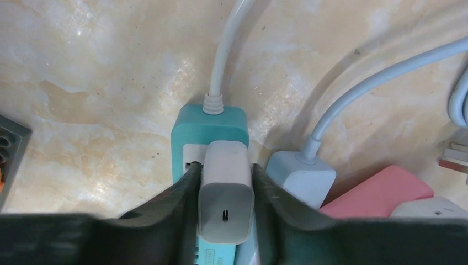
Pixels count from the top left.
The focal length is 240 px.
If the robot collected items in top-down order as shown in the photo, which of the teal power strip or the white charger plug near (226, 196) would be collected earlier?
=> the teal power strip
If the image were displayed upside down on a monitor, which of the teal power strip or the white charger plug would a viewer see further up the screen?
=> the white charger plug
